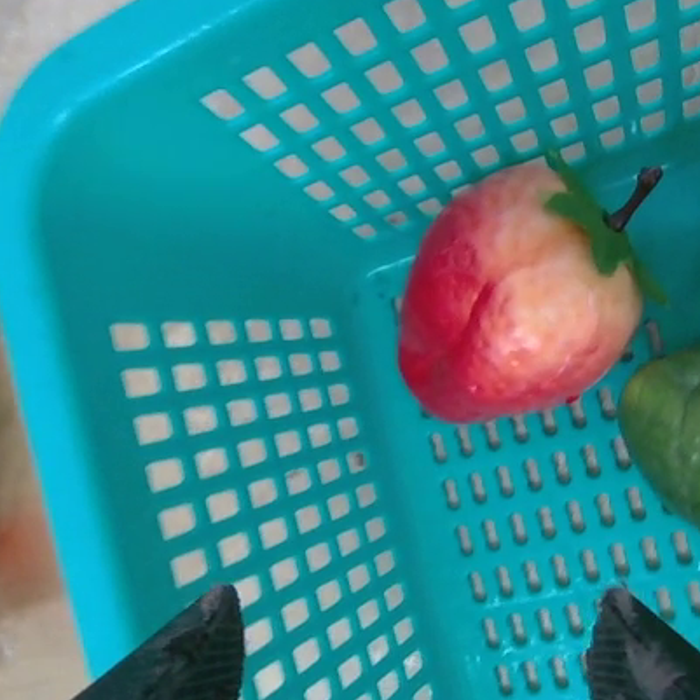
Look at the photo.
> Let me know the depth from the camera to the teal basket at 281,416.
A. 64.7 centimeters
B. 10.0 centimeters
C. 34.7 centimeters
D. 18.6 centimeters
D
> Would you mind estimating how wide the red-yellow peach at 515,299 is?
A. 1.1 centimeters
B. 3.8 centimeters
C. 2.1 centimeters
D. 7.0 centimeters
D
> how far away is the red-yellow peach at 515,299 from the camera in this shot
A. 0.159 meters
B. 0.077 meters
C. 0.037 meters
A
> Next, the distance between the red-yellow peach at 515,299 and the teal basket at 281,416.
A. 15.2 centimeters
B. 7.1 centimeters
B
